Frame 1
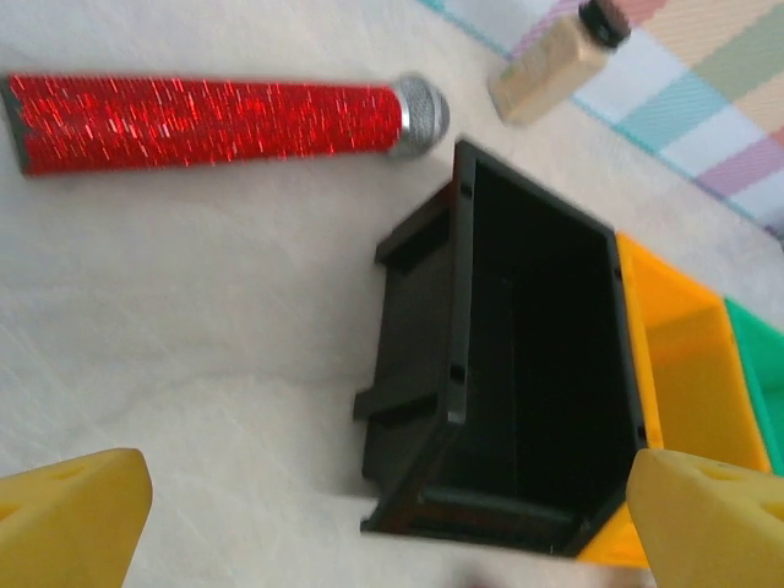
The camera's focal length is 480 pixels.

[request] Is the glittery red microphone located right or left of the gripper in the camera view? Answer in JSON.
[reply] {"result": "left"}
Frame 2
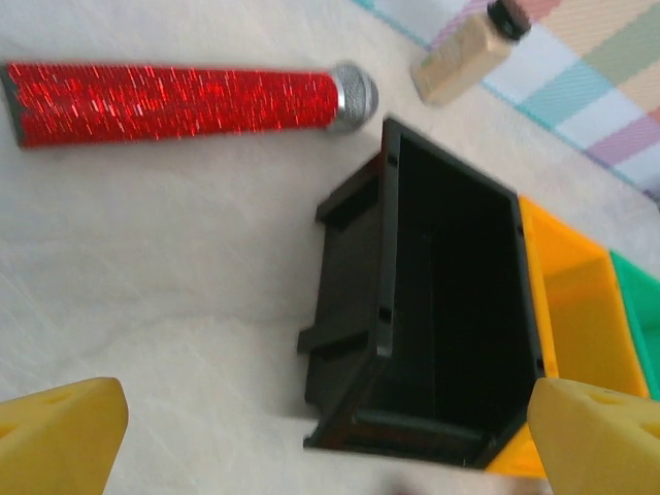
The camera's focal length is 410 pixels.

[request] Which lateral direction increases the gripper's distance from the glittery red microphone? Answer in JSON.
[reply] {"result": "right"}
